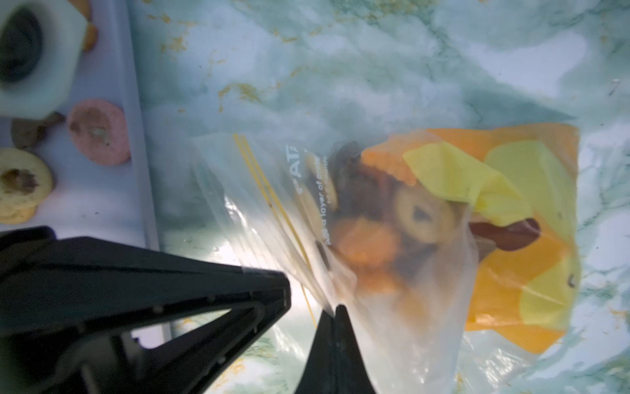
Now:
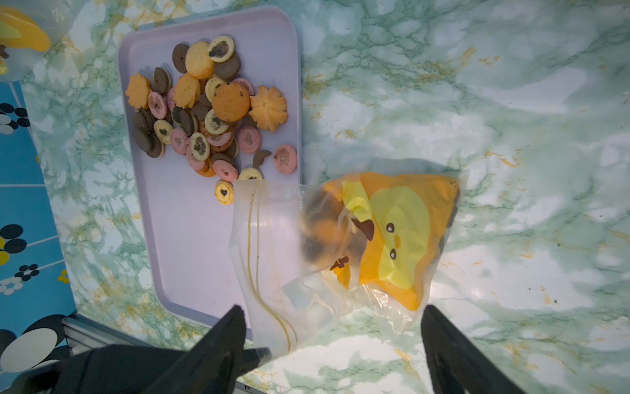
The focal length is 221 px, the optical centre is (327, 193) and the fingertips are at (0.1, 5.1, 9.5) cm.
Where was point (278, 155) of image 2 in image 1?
[81, 123]
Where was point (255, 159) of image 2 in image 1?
[16, 129]
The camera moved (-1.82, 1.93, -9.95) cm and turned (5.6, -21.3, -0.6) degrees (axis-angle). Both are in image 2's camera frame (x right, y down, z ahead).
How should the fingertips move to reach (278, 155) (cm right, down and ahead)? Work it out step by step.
Same point in image 1: (81, 123)
Lens distortion: small
Corrected for the turn = (81, 123) rotated by (-5.6, 21.3, 0.6) degrees = (219, 159)
Shift in x = 219 - 278 = -59 px
Pixels from centre = 219 - 327 = -108 px
Depth = (focal length × move right - pixels from centre × move ahead) / shift = (221 × (-1.82) - (-108) × (-9.95)) / (-59) = (-402.22 - 1074.6) / (-59) = -1476.82 / (-59) = 25.0 cm
Right of the camera ≈ -5.5 cm
Down from the camera ≈ -4.0 cm
Offset = (right, down, depth) - fingertips = (-5.5, -4.0, 25.0) - (0.1, 5.1, 9.5) = (-5.6, -9.1, 15.5) cm
Is that point where the fingertips would close? no
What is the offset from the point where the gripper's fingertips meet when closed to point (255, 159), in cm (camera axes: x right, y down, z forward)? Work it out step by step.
Same point in image 1: (16, 129)
Lens distortion: small
Corrected for the turn = (16, 129) rotated by (-5.6, 21.3, 0.6) degrees = (185, 166)
Shift in x = 185 - 255 = -70 px
Pixels from centre = 185 - 327 = -142 px
Depth = (focal length × move right - pixels from centre × move ahead) / shift = (221 × (-1.82) - (-142) × (-9.95)) / (-70) = (-402.22 - 1412.9) / (-70) = -1815.12 / (-70) = 25.9 cm
Right of the camera ≈ -8.5 cm
Down from the camera ≈ -3.7 cm
Offset = (right, down, depth) - fingertips = (-8.5, -3.7, 25.9) - (0.1, 5.1, 9.5) = (-8.6, -8.8, 16.4) cm
Is that point where the fingertips would close? no
